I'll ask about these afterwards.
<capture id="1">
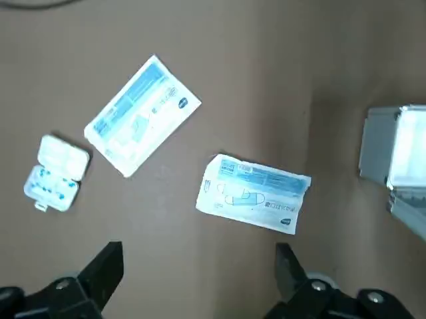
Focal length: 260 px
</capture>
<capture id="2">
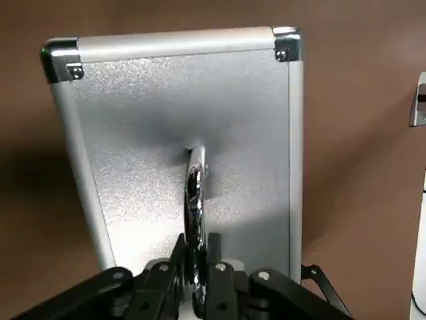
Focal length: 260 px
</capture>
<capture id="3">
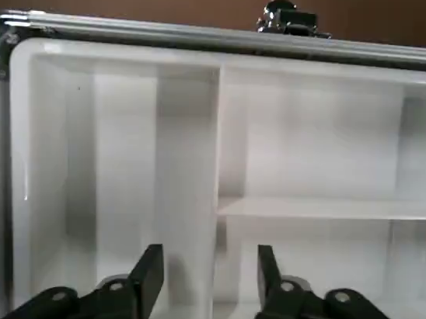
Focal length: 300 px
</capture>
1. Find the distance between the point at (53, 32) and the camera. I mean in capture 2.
263 mm
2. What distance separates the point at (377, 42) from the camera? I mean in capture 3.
248 mm
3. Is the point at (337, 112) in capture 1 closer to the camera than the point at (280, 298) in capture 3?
no
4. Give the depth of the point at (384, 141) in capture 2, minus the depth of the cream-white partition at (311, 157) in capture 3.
208 mm
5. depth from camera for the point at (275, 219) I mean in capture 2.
195 mm
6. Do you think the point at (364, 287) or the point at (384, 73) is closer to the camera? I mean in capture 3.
the point at (384, 73)
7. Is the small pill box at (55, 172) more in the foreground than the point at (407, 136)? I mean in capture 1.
no
